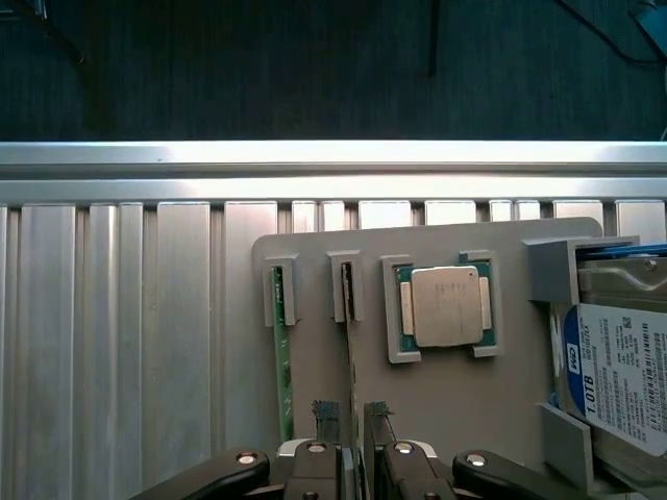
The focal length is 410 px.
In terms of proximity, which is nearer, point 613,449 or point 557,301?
point 613,449

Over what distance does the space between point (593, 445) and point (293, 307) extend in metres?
0.164

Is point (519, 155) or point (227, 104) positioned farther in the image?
point (227, 104)

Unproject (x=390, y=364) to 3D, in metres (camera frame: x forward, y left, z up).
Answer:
(0.234, -0.033, -0.062)

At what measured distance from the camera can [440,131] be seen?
1121mm

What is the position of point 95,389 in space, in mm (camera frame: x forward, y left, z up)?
(236, 138, -78)

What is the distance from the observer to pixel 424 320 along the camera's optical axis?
22.3 cm

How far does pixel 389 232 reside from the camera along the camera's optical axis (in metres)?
0.240

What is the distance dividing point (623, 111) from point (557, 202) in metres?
1.205

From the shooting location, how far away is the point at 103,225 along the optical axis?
24.1 cm

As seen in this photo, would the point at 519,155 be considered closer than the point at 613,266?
No

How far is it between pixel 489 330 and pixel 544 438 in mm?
73

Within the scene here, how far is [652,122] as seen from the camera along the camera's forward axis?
3.817 feet

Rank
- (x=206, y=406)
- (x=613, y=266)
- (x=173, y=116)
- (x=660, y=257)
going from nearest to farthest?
(x=660, y=257)
(x=613, y=266)
(x=206, y=406)
(x=173, y=116)

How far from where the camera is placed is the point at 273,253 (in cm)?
23.8

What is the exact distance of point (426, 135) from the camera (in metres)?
1.118

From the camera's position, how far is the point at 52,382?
0.235 meters

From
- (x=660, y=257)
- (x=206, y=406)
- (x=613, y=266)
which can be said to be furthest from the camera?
(x=206, y=406)

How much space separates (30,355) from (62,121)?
106.6 cm

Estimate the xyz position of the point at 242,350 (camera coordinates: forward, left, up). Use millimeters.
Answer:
(238, 52, -56)

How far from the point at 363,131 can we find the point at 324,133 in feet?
0.343

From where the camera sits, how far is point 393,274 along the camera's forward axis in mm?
228

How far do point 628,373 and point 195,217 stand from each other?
0.761 feet
